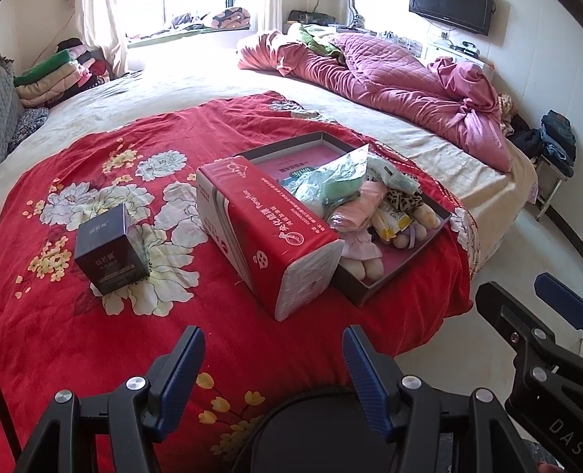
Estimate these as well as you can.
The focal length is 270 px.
Prompt: How far from the camera would you say the red tissue pack seen at (266, 227) is? Roughly is fine.
Response: 24 centimetres

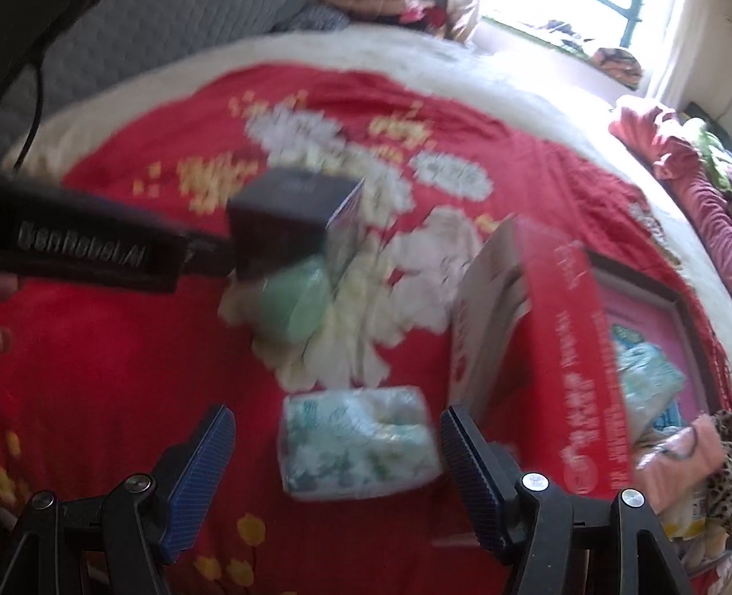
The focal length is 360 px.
Prompt: How far from the camera would you say the green packet seen at (294, 302) is? Roughly is fine.
Response: 20 centimetres

